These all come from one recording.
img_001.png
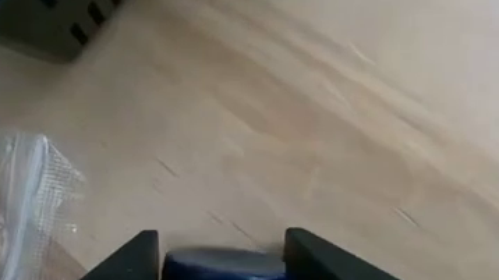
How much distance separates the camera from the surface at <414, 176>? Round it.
around 11 centimeters
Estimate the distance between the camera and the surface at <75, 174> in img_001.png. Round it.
around 12 centimeters
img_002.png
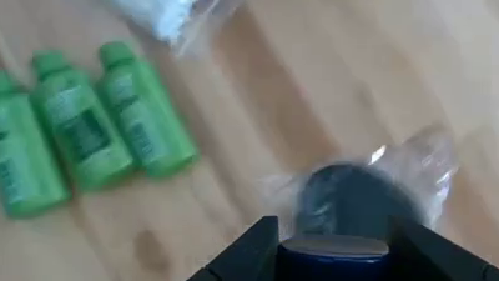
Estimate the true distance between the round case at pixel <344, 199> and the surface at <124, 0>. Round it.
around 21 centimeters
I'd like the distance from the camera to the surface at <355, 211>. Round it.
around 27 centimeters
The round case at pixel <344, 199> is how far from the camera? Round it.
around 28 centimeters
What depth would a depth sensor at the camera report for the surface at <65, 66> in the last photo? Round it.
around 29 centimeters
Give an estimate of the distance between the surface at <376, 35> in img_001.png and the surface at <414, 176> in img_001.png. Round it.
around 4 centimeters
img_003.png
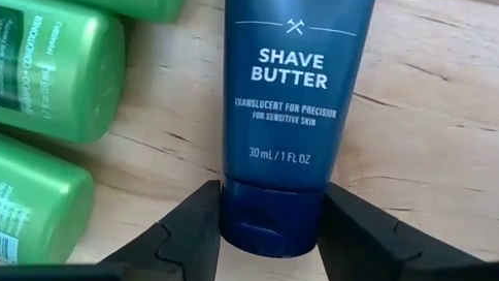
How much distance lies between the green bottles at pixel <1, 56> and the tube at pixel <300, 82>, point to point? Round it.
around 7 centimeters
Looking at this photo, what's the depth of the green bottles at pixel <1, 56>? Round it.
around 8 centimeters
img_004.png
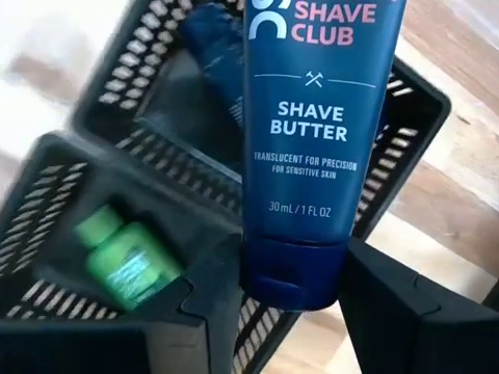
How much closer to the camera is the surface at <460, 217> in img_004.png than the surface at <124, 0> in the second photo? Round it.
7 centimeters
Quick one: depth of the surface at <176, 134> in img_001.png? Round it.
around 12 centimeters
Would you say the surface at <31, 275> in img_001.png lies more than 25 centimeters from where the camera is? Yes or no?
no
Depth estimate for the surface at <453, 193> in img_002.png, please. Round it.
around 29 centimeters
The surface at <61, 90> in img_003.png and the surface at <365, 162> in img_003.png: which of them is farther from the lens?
the surface at <365, 162> in img_003.png
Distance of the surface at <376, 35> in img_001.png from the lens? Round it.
around 12 centimeters
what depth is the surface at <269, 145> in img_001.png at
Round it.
around 11 centimeters
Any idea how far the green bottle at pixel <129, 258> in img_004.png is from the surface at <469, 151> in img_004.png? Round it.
around 24 centimeters
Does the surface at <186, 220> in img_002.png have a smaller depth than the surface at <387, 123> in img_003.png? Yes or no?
no
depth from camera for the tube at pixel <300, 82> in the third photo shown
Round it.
around 7 centimeters
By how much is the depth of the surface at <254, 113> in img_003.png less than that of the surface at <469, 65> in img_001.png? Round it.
4 centimeters
